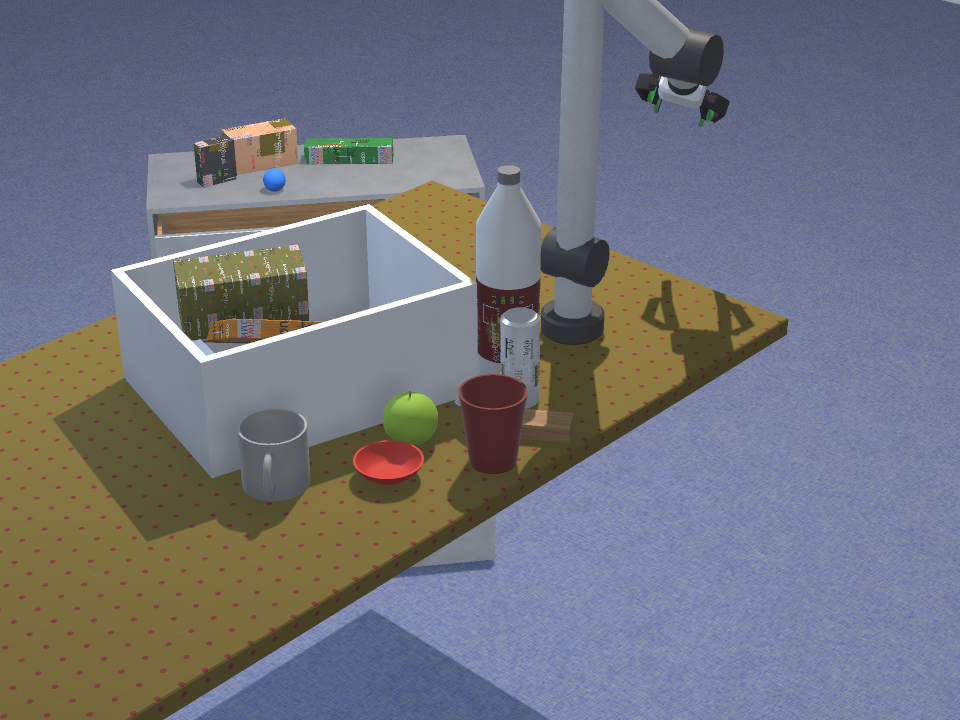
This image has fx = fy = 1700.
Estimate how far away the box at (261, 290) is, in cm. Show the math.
Real size ≈ 17.1 cm
Opposite edges: (178, 301), (307, 284)
Size in the image = sqrt((307 - 178)^2 + (301 - 284)^2) = 130 px
Distance = focal length * real size / size in the image = 1700 * 17.1 / 130 = 223.6 cm
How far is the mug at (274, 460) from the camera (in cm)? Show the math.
Real size ≈ 12.1 cm
Opposite edges: (270, 408), (278, 500)
Size in the image = sqrt((278 - 270)^2 + (500 - 408)^2) = 92 px
Distance = focal length * real size / size in the image = 1700 * 12.1 / 92 = 223.6 cm
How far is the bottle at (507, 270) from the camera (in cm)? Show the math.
Real size ≈ 8.5 cm
Opposite edges: (476, 270), (539, 270)
Size in the image = 539 - 476 = 63 px
Distance = focal length * real size / size in the image = 1700 * 8.5 / 63 = 229.4 cm
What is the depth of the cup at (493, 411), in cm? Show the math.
Real size ≈ 12.8 cm
Opposite edges: (493, 374), (493, 473)
Size in the image = 473 - 374 = 99 px
Distance = focal length * real size / size in the image = 1700 * 12.8 / 99 = 219.8 cm
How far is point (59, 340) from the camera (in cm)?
249.6
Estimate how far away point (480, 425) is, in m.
2.141
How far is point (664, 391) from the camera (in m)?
2.363
